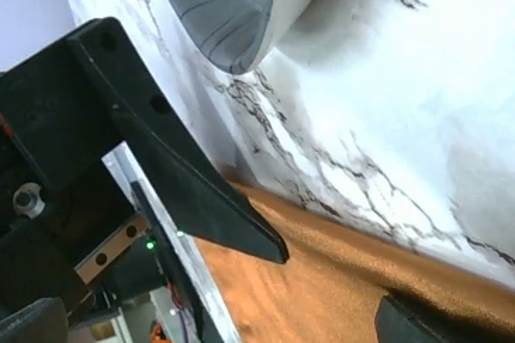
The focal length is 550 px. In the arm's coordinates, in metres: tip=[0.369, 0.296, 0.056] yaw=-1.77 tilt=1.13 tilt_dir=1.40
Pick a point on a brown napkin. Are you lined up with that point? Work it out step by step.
Brown napkin: at (303, 314)
Spot straight below the gripper: (343, 258)
Error right in the picture ≈ -0.021 m
Error up in the picture ≈ -0.064 m
Picture right, in the arm's axes = (cos(yaw), sin(yaw)) = (cos(-1.77), sin(-1.77)) = (-0.198, -0.980)
Picture up, in the arm's axes = (-sin(yaw), cos(yaw)) = (0.980, -0.198)
Move = error right × picture right + error up × picture up = -0.021 × (-0.198, -0.980) + (-0.064) × (0.980, -0.198) = (-0.059, 0.033) m
Goal = tip + move = (0.369, 0.296) + (-0.059, 0.033) = (0.310, 0.329) m
Length of the move = √((-0.059)² + 0.033²) = 0.068 m
Lined up (within 0.02 m)? 0.068 ≥ 0.02, so no
